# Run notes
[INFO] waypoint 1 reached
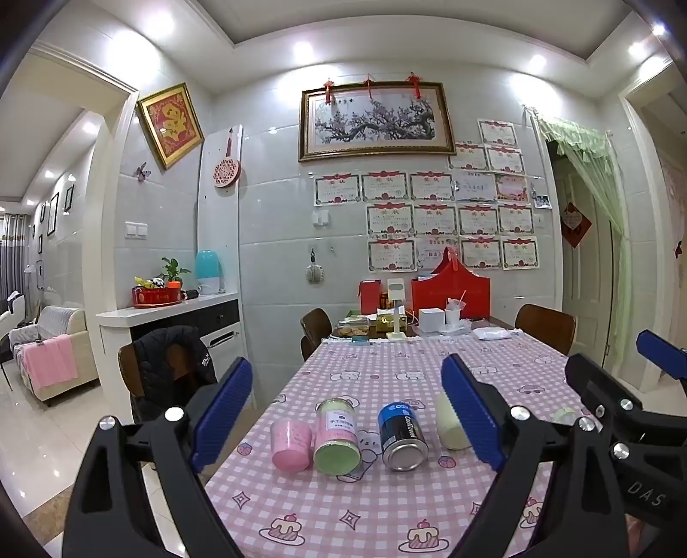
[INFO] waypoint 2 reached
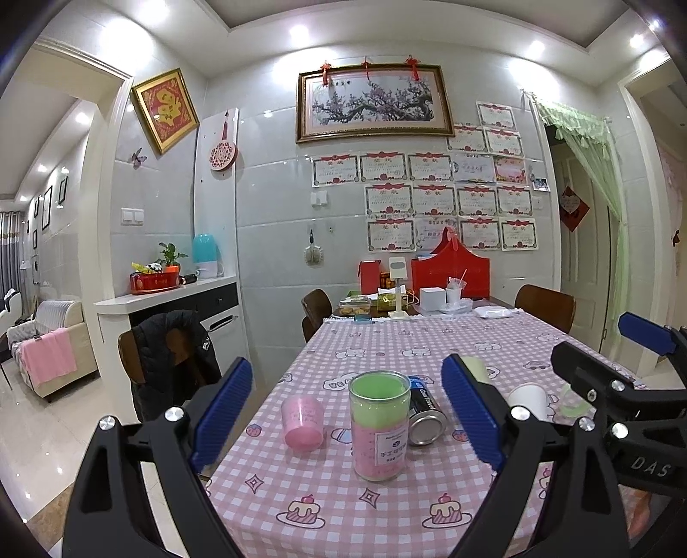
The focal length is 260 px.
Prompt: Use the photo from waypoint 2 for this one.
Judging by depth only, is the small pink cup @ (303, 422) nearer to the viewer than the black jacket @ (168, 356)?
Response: Yes

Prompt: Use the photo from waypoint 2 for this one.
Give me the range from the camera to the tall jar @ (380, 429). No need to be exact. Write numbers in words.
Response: Twenty-five centimetres

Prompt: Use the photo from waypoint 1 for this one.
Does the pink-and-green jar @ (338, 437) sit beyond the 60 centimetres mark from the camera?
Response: No

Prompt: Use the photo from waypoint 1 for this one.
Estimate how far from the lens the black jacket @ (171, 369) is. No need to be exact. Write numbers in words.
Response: Eighty-three centimetres

